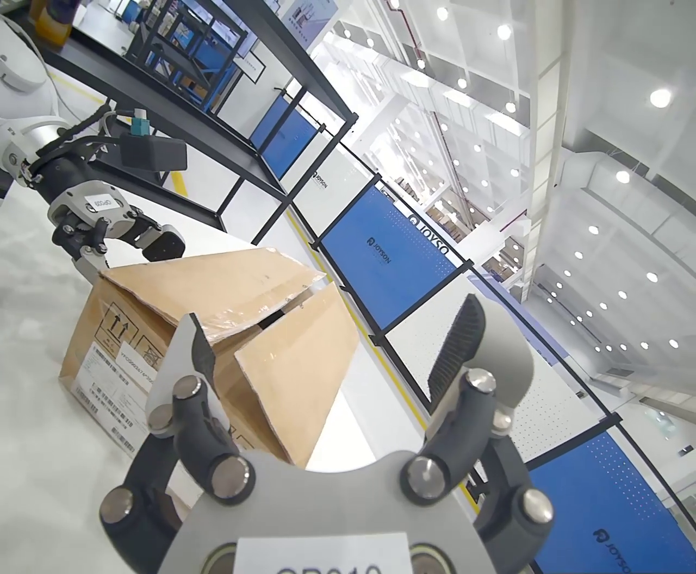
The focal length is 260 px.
<question>does the point at (534, 406) exceed 3 m in distance from the camera</question>
<answer>No.</answer>
<question>What's the z-distance of the point at (357, 208) from the camera in meters? Just the number.</question>
<answer>3.09</answer>
<question>Taking 4 m as the threshold, is the point at (564, 388) beyond it from the camera?</question>
<answer>No.</answer>
<question>how far the point at (450, 291) from the point at (604, 416)
In meters, please. Just the number.</question>
<answer>1.33</answer>
<question>Is the point at (450, 291) or is the point at (604, 416) the farther one from the camera?</question>
<answer>point at (450, 291)</answer>
<question>What distance is the point at (560, 559) from the camera at in meters? Just the number.</question>
<answer>1.56</answer>
